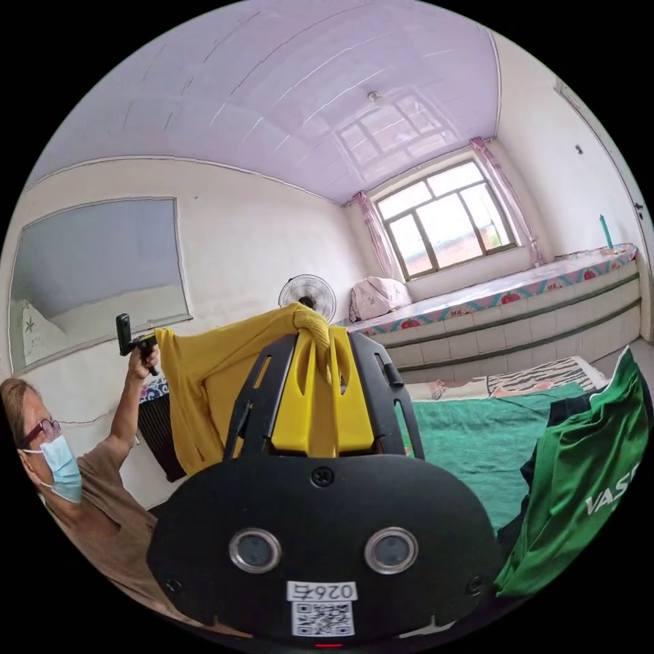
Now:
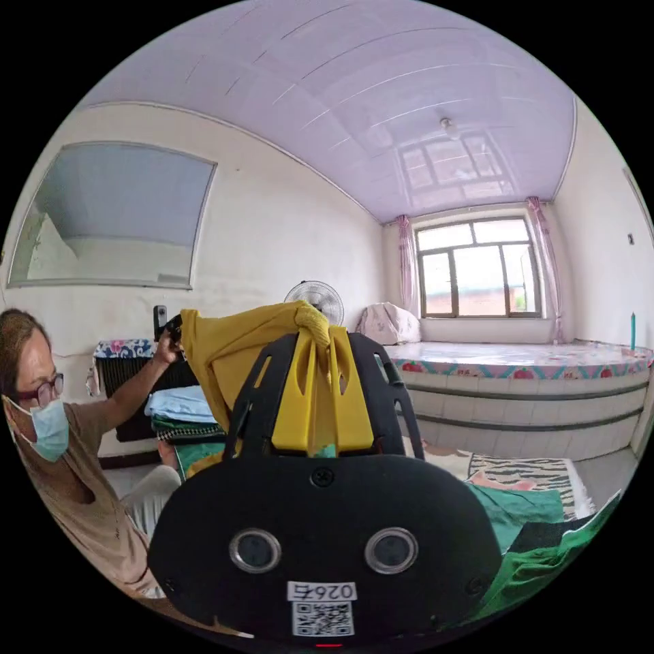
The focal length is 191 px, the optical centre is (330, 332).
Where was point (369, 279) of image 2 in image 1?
[347, 260]
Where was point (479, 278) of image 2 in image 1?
[448, 229]
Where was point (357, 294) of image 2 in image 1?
[340, 278]
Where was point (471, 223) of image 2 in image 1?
[425, 179]
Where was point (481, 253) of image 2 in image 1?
[442, 204]
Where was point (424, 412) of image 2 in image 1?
[434, 360]
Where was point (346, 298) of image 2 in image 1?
[332, 285]
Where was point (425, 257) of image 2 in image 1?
[392, 224]
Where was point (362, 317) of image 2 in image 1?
[351, 298]
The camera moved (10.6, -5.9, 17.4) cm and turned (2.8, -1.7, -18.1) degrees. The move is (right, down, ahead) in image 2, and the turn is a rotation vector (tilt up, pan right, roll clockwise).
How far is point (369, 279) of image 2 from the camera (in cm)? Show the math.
Same point in image 1: (347, 260)
Lens distortion: small
With the camera's turn undone = (347, 260) rotated by (-2.8, 1.7, 18.1) degrees = (372, 280)
Disparity in x = 372 - 369 = 3 px, too small to triangulate
Depth ≈ 438.1 cm
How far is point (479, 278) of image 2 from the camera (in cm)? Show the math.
Same point in image 1: (448, 229)
Lens distortion: too large to triangulate
Depth ≈ 355.3 cm
